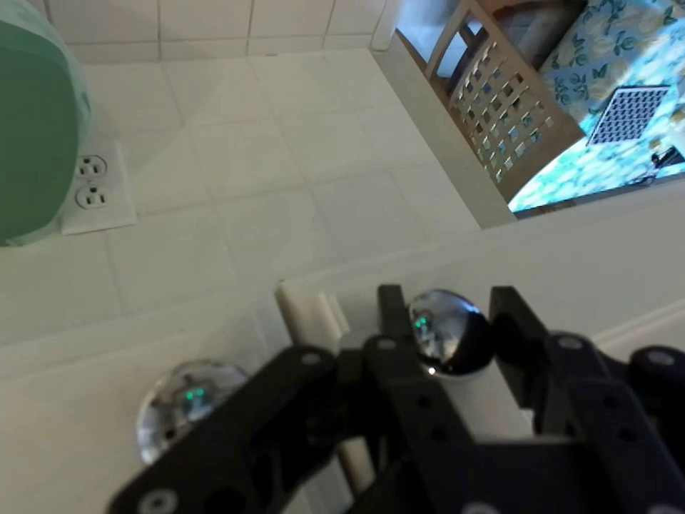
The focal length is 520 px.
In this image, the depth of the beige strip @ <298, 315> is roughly 17.1 centimeters.
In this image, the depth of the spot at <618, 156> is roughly 184.9 centimeters.
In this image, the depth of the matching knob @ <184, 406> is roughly 13.2 centimeters.
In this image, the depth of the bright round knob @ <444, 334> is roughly 16.5 centimeters.
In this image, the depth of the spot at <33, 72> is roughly 35.6 centimeters.
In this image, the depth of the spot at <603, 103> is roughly 151.2 centimeters.
